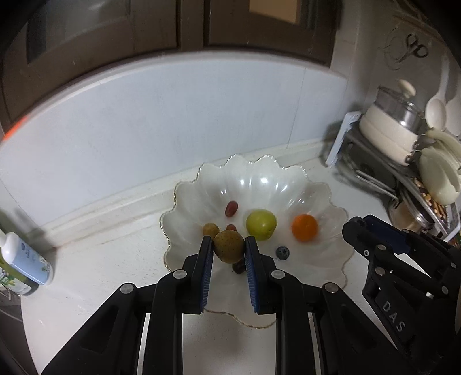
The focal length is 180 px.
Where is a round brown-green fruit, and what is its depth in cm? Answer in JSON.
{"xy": [229, 244], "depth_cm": 11.1}
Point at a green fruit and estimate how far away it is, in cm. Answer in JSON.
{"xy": [261, 221], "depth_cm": 25.3}
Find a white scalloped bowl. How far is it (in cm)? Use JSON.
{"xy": [260, 184], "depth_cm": 32.7}
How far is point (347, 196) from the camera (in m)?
0.363
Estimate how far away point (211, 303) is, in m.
0.169
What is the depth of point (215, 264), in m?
0.245
